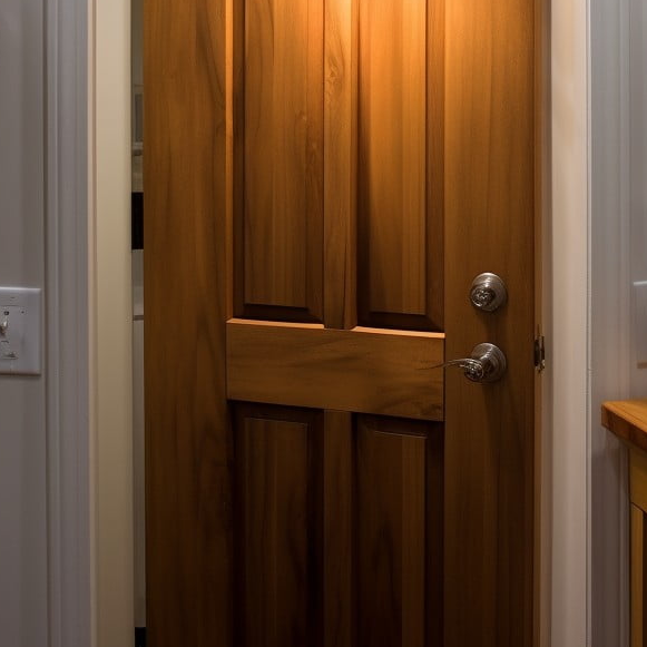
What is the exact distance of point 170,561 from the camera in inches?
80.9

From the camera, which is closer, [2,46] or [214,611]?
[2,46]

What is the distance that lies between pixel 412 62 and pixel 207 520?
94 centimetres

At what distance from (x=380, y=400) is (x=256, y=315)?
29 cm

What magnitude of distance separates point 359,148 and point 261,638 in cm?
96

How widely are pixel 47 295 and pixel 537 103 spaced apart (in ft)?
2.79

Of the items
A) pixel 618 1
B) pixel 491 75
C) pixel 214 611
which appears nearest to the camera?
pixel 618 1

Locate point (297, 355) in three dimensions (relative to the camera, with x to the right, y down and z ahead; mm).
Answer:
(-47, 60, 1934)

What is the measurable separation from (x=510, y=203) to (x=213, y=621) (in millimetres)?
990

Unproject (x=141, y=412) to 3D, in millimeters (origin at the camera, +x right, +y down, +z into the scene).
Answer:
(-411, 202, 2394)

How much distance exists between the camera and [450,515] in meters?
1.86

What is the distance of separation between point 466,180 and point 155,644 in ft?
3.60

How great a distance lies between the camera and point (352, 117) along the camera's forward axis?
1841mm

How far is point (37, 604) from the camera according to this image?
1.50 m

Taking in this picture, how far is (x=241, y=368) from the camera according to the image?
6.48ft

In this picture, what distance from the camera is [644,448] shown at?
4.39 feet

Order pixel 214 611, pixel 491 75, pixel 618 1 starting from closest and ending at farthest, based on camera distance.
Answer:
pixel 618 1 → pixel 491 75 → pixel 214 611

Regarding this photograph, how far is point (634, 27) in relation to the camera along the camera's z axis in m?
1.42

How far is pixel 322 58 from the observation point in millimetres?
1856

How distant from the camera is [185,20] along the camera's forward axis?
192 cm

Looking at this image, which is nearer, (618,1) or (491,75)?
(618,1)

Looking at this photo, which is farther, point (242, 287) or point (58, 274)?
point (242, 287)

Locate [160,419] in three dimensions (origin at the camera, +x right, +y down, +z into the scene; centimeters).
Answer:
(-31, 18, 203)
